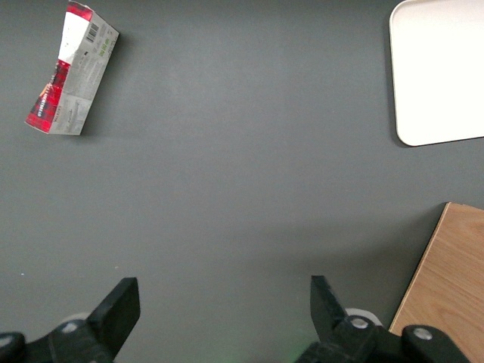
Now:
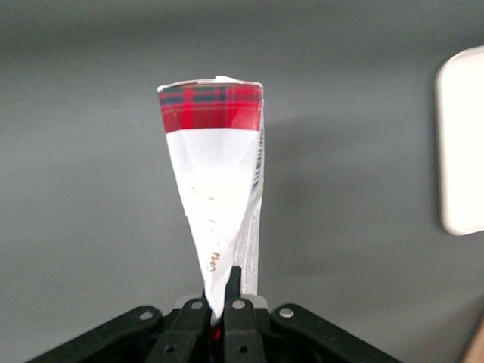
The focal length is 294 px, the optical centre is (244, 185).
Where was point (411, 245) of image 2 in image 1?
[371, 152]
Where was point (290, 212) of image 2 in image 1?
[274, 113]
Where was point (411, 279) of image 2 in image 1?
[371, 182]
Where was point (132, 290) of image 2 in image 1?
[153, 163]
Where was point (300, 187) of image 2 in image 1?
[283, 94]
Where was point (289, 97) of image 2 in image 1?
[278, 26]
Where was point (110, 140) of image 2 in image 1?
[152, 47]
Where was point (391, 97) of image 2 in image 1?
[354, 32]
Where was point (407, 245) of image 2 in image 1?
[367, 152]
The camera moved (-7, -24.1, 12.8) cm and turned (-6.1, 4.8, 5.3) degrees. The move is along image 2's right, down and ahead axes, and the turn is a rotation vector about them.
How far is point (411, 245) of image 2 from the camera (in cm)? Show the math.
In image 1: (371, 152)
Lens distortion: small
Without the rotation = (371, 152) rotated by (6.1, -4.8, -5.3) degrees = (340, 111)
Disparity in y = 111 - 245 = -134 px
Pixels from centre = 111 - 185 = -74 px
Depth = (focal length * move down - pixels from centre * move ahead) / disparity = (294 * (-24.1) - (-74) * 12.8) / (-134) = (-7085.4 - (-947.2)) / (-134) = -6138.2 / (-134) = 45.8 cm
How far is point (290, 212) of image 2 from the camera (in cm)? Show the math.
In image 1: (274, 113)
Lens distortion: small
Without the rotation = (274, 113) rotated by (6.1, -4.8, -5.3) degrees = (241, 78)
Disparity in y = 78 - 212 = -134 px
Pixels from centre = 78 - 185 = -107 px
Depth = (focal length * move down - pixels from centre * move ahead) / disparity = (294 * (-24.1) - (-107) * 12.8) / (-134) = (-7085.4 - (-1369.6)) / (-134) = -5715.8 / (-134) = 42.7 cm
